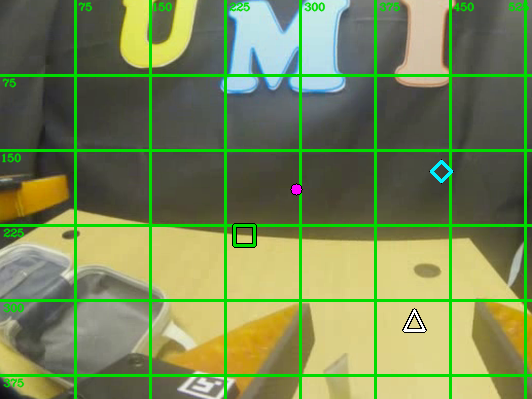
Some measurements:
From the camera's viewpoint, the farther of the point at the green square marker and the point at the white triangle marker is the point at the green square marker.
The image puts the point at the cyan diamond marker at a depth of 29.6in.
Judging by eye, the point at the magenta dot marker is 35.0in from the camera.
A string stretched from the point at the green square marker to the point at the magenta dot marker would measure 8.3in.
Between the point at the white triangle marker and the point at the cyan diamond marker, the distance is 19.0in.
